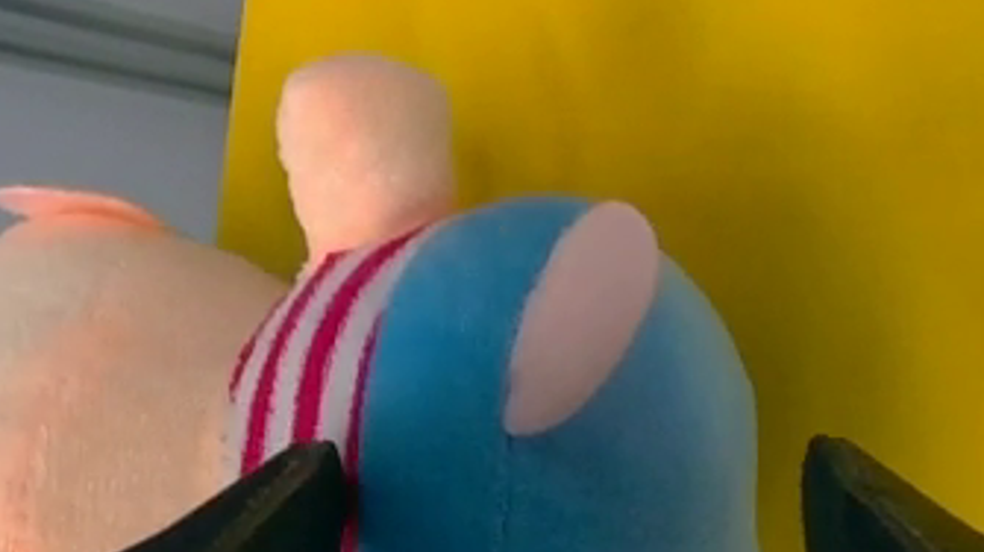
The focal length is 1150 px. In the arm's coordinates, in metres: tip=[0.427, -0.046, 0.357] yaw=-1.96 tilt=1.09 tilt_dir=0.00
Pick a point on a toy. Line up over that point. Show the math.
Toy: at (524, 386)
Spot straight below the gripper: (568, 469)
Offset right in the image ≈ 0.003 m
Offset up in the image ≈ 0.010 m
Image right, in the arm's axes = (cos(yaw), sin(yaw)) = (cos(-1.96), sin(-1.96)) = (-0.379, -0.925)
Image up, in the arm's axes = (-sin(yaw), cos(yaw)) = (0.925, -0.379)
Move = offset right × image right + offset up × image up = 0.003 × (-0.379, -0.925) + 0.010 × (0.925, -0.379) = (0.008, -0.007) m
Goal = tip + move = (0.427, -0.046) + (0.008, -0.007) = (0.435, -0.053) m
Distance to move = √(0.008² + (-0.007)²) = 0.011 m
Lined up before the move (within 0.02 m)? 0.011 < 0.02, so yes
